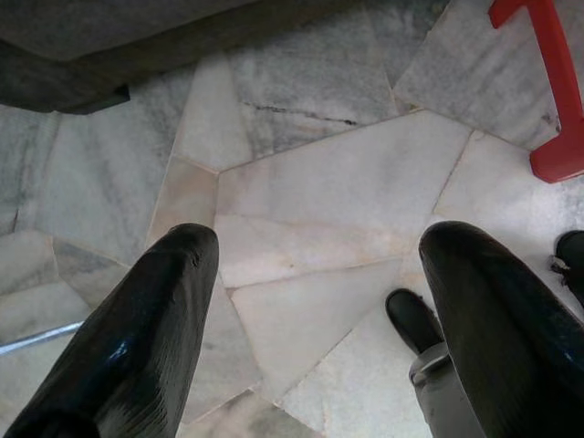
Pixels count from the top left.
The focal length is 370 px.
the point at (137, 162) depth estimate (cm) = 78
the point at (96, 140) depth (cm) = 80
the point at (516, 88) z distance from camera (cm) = 64
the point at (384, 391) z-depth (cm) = 66
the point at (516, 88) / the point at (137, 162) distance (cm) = 74
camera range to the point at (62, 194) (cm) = 82
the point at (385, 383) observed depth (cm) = 66
